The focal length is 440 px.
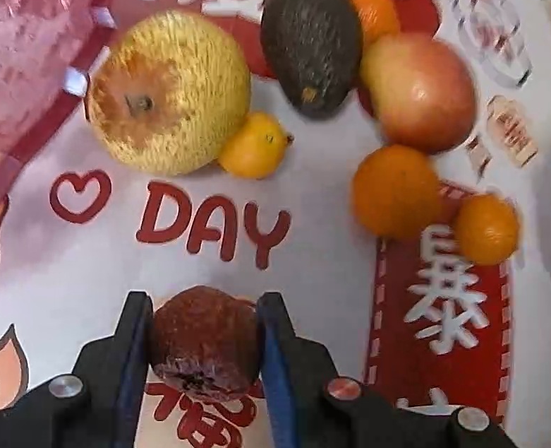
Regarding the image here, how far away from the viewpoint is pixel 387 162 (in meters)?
0.20

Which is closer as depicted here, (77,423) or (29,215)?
(77,423)

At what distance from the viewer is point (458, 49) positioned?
30.0 centimetres

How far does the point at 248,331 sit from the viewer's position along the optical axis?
0.343 feet

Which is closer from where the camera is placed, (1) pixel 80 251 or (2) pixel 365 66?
(1) pixel 80 251

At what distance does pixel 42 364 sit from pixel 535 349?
26.8cm

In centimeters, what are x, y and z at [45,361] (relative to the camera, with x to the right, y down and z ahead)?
(-9.7, 6.2, 16.3)

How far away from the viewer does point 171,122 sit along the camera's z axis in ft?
0.51

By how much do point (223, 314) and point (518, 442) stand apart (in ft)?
0.70

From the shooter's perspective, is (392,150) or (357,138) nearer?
(392,150)

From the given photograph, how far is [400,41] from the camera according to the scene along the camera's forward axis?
0.663 ft

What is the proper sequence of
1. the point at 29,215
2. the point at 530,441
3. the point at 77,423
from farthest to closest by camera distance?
the point at 530,441
the point at 29,215
the point at 77,423

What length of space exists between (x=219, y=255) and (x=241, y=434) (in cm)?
8.3

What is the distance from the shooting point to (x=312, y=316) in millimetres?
200

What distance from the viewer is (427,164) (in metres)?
0.20

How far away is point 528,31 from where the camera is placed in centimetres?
34.7

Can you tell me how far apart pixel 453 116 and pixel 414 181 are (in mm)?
41

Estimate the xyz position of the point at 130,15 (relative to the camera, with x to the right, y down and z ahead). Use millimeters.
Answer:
(-87, -132, 240)

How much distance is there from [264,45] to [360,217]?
0.10 m

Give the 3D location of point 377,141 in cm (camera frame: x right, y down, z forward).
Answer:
(6.0, -4.7, 24.5)

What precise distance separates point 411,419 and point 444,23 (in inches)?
12.83

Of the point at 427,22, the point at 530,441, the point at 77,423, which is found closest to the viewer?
the point at 77,423

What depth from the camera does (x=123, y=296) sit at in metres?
0.18
